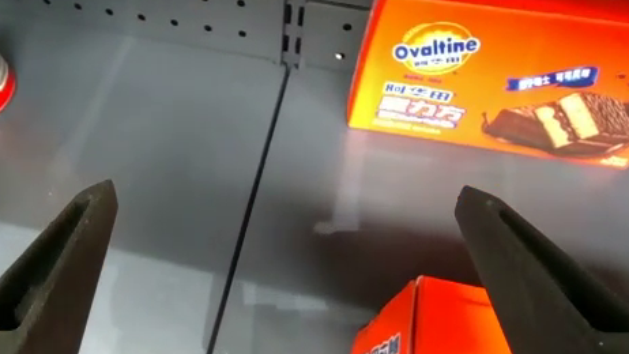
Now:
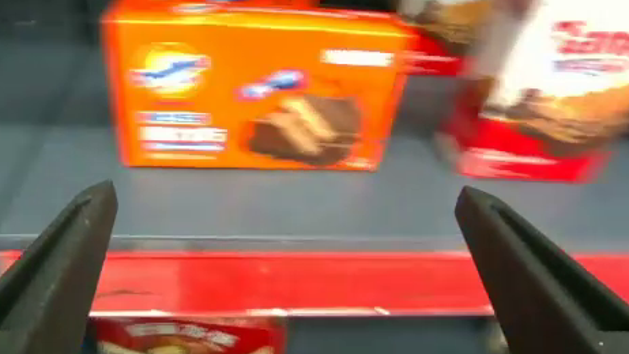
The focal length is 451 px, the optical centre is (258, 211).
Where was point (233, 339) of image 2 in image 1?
out of view
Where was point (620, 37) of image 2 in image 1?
out of view
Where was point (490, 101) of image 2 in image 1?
out of view
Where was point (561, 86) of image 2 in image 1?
out of view
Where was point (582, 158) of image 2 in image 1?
out of view
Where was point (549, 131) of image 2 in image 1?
out of view
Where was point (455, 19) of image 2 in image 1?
out of view
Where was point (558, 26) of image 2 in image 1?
out of view
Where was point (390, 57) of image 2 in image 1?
out of view
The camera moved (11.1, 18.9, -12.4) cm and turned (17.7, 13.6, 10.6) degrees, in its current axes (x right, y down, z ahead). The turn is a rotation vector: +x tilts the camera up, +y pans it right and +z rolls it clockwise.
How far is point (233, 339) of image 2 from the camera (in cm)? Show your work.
Match in image 1: out of view, so can't triangulate
Depth by eye ≈ 62.1 cm
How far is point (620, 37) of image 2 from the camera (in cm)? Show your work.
Match in image 1: out of view, so can't triangulate
Depth by eye ≈ 27.0 cm
